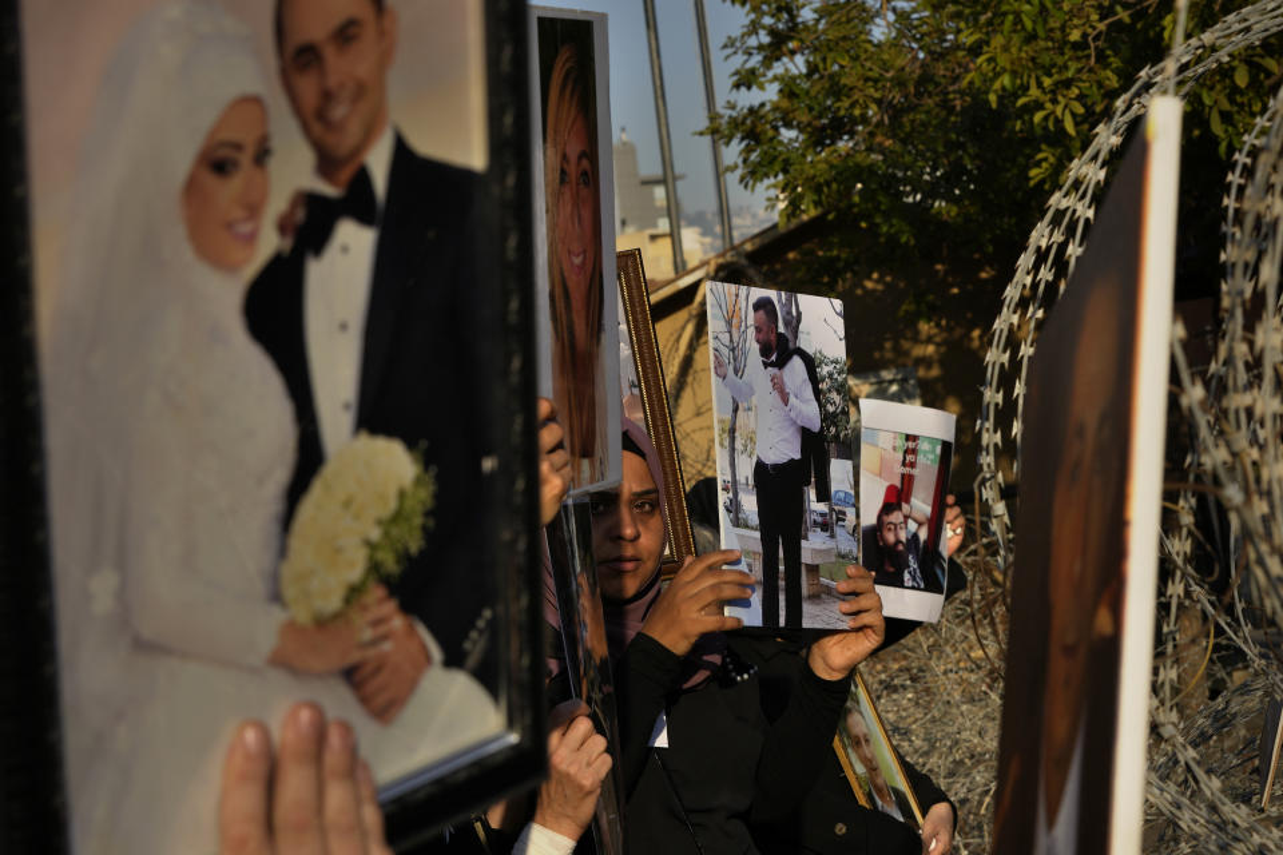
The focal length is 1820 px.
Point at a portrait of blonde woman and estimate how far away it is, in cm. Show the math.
Pixel: (575, 243)
Endpoints: (559, 19), (587, 484)
Size in the image = sqrt((587 - 559)^2 + (484 - 19)^2) = 466 px
True size ≈ 44.0 cm
Depth = focal length * true size / size in the image = 1820 * 44.0 / 466 = 171.8 cm
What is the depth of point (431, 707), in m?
1.187
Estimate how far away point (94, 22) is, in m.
1.050
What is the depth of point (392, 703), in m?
1.169
